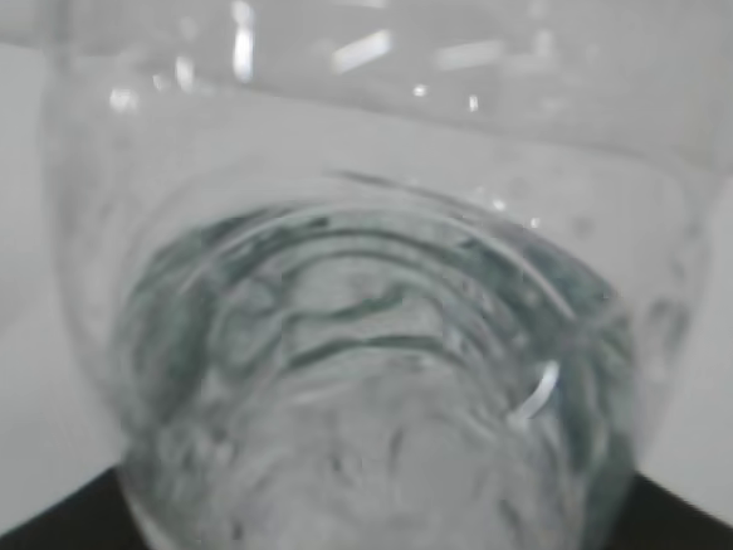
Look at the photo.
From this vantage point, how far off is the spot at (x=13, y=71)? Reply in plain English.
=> That's 53.0 cm.
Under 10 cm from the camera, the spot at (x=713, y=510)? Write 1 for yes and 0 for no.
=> 0
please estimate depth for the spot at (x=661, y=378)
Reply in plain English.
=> The camera is 27.7 cm from the spot at (x=661, y=378).
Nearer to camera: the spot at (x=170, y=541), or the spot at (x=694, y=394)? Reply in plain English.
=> The spot at (x=170, y=541), it seems.
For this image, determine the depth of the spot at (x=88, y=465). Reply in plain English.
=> Around 23.9 cm.
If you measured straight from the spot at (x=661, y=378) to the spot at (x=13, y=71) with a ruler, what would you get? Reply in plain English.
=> roughly 55.0 cm
